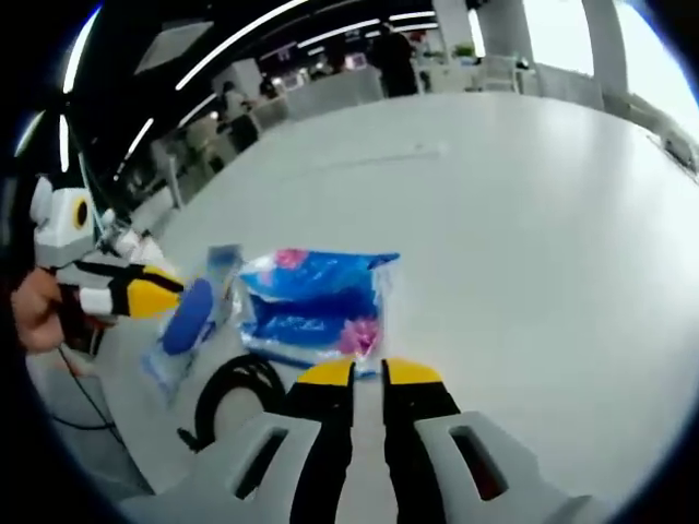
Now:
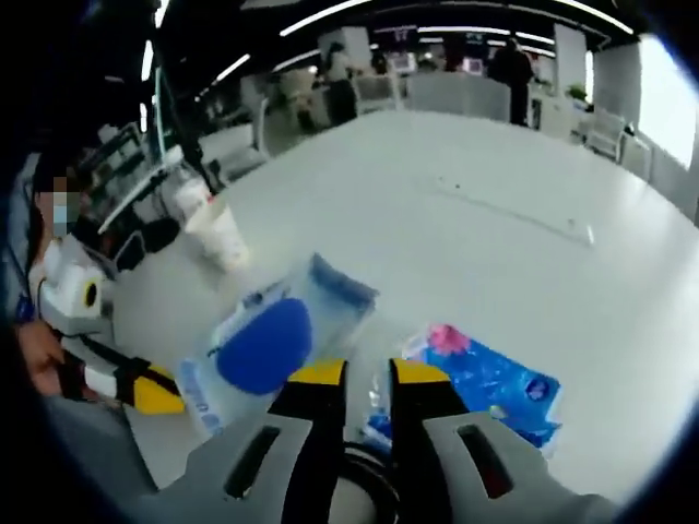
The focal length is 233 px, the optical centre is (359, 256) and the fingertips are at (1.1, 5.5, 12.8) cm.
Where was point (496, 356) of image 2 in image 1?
[331, 255]
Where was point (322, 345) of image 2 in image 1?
[218, 298]
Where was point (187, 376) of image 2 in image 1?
[145, 364]
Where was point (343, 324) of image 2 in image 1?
[229, 281]
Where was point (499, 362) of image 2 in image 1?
[333, 259]
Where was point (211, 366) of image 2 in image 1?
[159, 349]
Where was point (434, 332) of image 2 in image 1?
[281, 256]
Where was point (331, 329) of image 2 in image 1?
[224, 288]
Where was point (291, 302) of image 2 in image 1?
[200, 282]
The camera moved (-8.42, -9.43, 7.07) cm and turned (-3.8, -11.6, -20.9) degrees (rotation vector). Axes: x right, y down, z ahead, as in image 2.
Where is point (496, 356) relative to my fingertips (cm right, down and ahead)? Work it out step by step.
Match in image 1: (331, 255)
Lens distortion: too large to triangulate
Estimated depth: about 14.6 cm
Right of the camera: about 10.6 cm
Down from the camera: about 7.8 cm
From the fingertips = (right, down, depth) - fingertips = (10.6, 7.8, 14.6) - (1.1, 5.5, 12.8) = (9.5, 2.3, 1.8) cm
Between the fingers? no
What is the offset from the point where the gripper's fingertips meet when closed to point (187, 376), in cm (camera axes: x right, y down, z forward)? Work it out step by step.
Match in image 1: (145, 364)
Lens distortion: too large to triangulate
Estimated depth: about 15.4 cm
Right of the camera: about -16.6 cm
Down from the camera: about 11.6 cm
From the fingertips = (right, down, depth) - fingertips = (-16.6, 11.6, 15.4) - (1.1, 5.5, 12.8) = (-17.7, 6.1, 2.6) cm
Between the fingers? no
